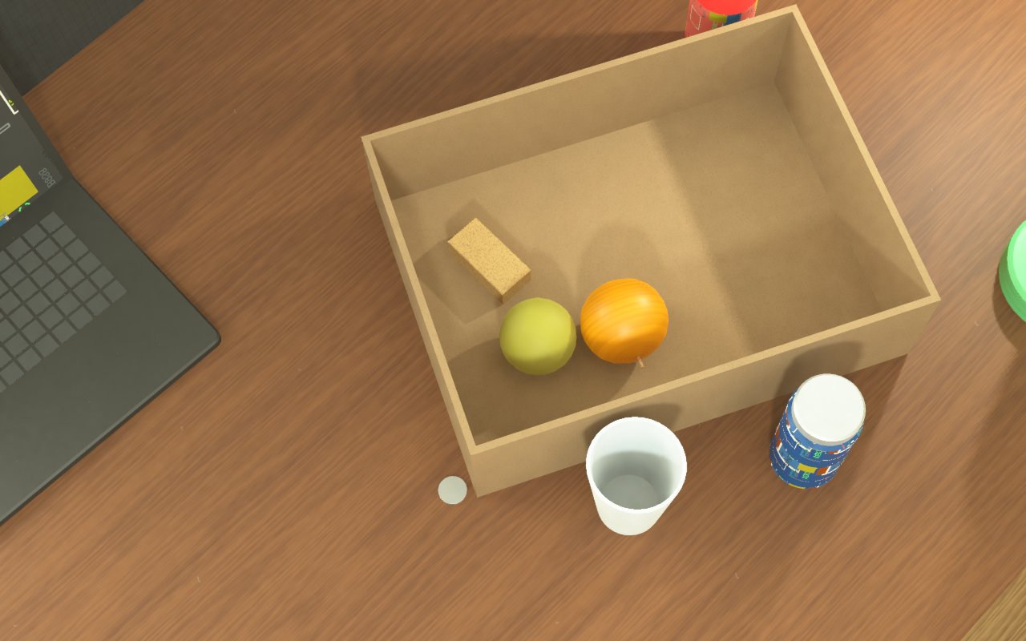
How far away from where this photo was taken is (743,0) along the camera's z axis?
1.321 metres

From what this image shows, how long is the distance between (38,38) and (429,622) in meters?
0.653

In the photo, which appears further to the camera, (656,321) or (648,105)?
(648,105)

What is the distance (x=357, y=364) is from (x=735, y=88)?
1.444 ft

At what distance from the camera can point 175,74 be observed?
1460mm

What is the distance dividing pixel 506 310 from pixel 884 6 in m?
0.486

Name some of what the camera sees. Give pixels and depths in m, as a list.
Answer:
- cup (635,473): 1.289 m
- jar (817,431): 1.172 m

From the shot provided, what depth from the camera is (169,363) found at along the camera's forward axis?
4.372 feet

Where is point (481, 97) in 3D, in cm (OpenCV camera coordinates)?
(-3.0, -21.2, 144.3)

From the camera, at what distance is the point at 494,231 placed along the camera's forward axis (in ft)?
4.544

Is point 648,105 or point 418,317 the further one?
point 648,105

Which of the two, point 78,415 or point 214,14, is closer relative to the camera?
point 78,415

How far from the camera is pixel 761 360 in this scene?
1210 mm

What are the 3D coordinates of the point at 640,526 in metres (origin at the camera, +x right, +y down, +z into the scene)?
(0.104, 0.167, 1.233)

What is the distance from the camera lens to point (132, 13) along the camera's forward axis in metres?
1.487

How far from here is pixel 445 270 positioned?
1.371 meters

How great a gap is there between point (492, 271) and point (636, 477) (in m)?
0.223

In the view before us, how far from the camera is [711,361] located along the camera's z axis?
133.3cm
